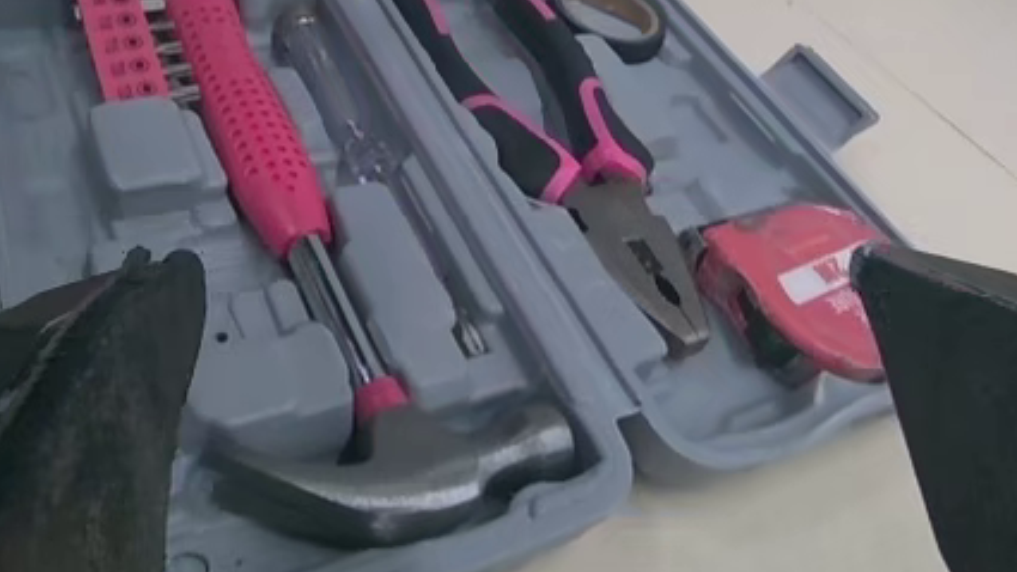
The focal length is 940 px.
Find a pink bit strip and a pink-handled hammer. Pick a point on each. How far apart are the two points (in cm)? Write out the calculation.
Pink bit strip: at (108, 13), depth ≈ 26.0 cm
Pink-handled hammer: at (264, 118), depth ≈ 24.4 cm
Gap in the image plane ≈ 5.6 cm
Depth gap = 26.0 − 24.4 = 1.6 cm
Distance = √(gap in the image plane² + depth gap²) = √(5.6² + 1.6²) = 5.8 cm
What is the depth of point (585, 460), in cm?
20.5
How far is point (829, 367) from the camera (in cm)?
23.9
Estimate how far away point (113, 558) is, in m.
0.07
